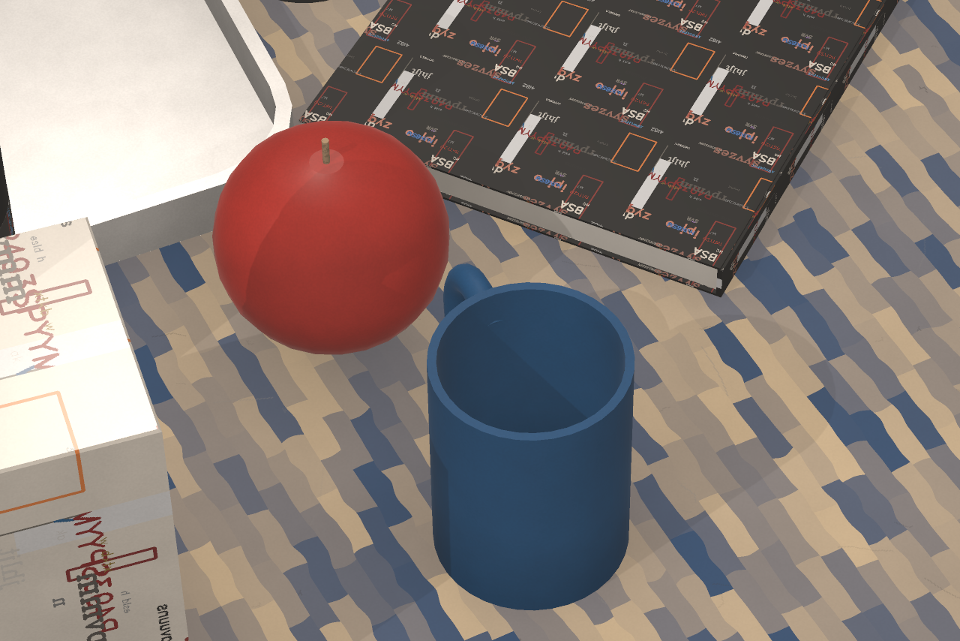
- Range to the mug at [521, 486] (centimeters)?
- About 108.8 cm from the camera.
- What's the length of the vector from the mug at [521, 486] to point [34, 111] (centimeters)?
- About 29.8 cm, straight-line.
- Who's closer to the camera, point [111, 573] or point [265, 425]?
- Going with point [111, 573].
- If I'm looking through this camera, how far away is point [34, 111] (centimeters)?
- 128.8 cm, roughly.
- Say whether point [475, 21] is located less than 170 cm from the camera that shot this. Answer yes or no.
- yes
